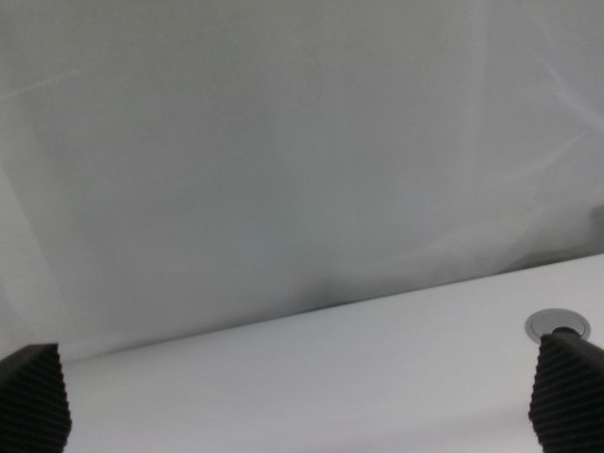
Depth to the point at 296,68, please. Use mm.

Estimated at 536 mm.

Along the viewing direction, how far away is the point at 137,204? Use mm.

I'd estimate 585 mm.

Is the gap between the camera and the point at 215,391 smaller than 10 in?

No.

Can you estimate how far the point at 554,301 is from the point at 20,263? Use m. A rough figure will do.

About 0.56 m, straight-line.

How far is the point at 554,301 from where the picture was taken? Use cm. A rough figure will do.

58 cm from the camera.

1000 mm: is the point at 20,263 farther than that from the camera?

No.

